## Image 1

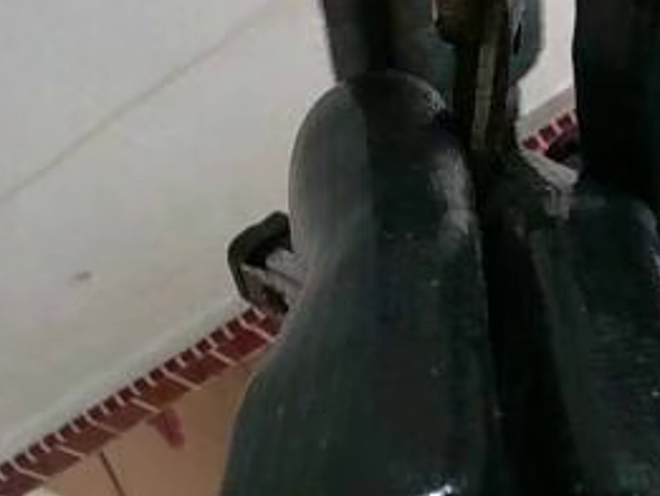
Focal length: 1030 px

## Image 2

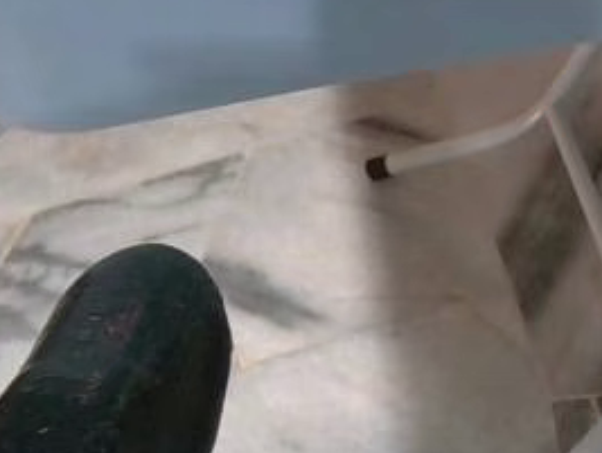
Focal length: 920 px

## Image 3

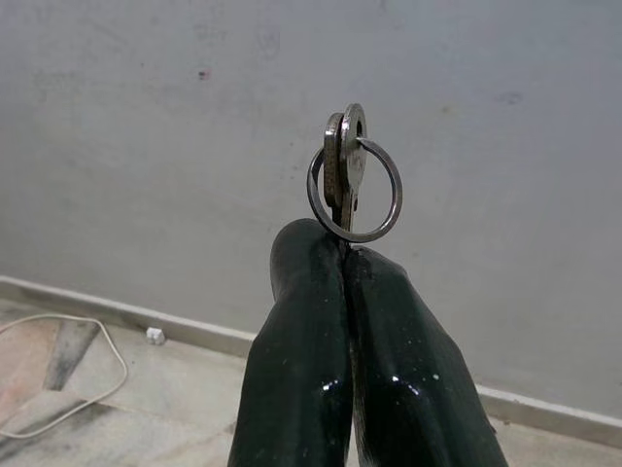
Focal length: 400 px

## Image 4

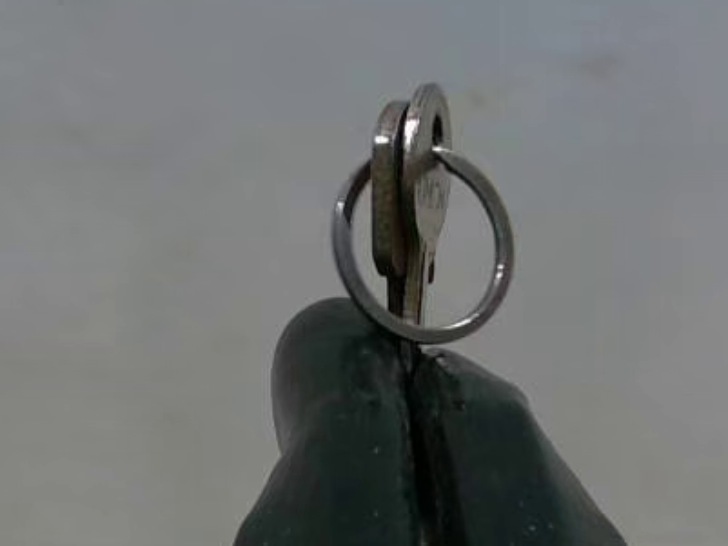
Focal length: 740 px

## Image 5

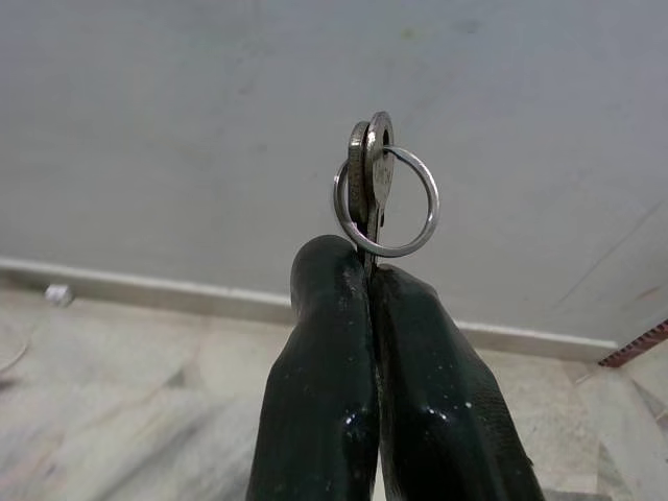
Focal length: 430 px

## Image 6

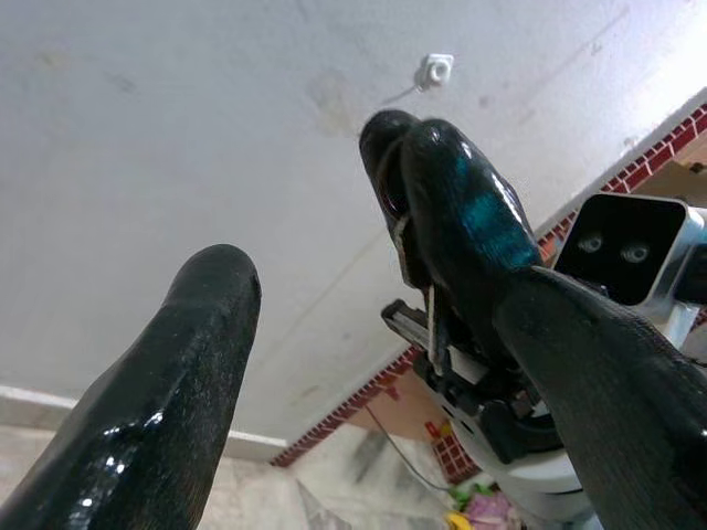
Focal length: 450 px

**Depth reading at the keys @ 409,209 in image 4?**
3.4 inches

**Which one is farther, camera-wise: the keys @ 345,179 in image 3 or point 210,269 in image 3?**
point 210,269 in image 3

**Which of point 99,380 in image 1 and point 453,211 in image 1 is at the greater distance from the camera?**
point 99,380 in image 1

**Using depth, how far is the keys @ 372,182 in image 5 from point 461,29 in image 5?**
20.2 inches

